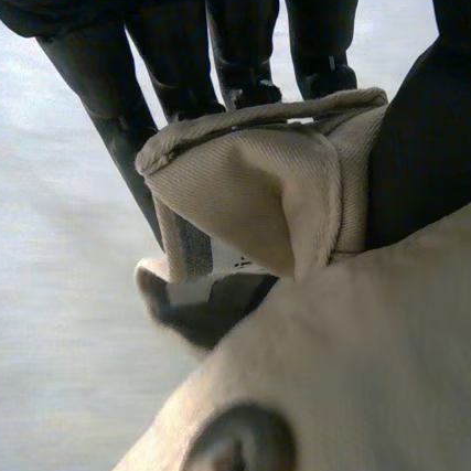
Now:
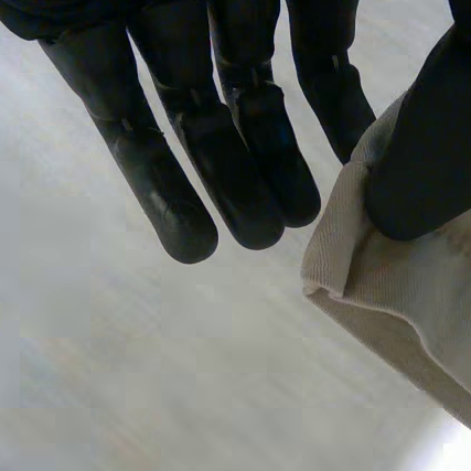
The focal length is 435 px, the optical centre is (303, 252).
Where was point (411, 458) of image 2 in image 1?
out of view
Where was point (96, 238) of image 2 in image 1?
[63, 413]
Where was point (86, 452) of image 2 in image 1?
out of view
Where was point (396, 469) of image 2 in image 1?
out of view
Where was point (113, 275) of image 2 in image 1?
[71, 455]
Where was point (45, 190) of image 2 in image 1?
[24, 358]
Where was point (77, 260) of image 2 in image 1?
[38, 436]
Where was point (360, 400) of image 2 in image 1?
out of view
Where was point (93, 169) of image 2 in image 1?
[75, 340]
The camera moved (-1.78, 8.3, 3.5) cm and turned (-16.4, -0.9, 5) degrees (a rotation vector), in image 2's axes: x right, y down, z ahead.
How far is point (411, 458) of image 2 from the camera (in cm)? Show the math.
Match in image 1: out of view, so can't triangulate
Estimated depth ≈ 55.6 cm
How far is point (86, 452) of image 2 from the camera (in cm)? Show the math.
Match in image 1: out of view, so can't triangulate
Estimated depth ≈ 50.9 cm
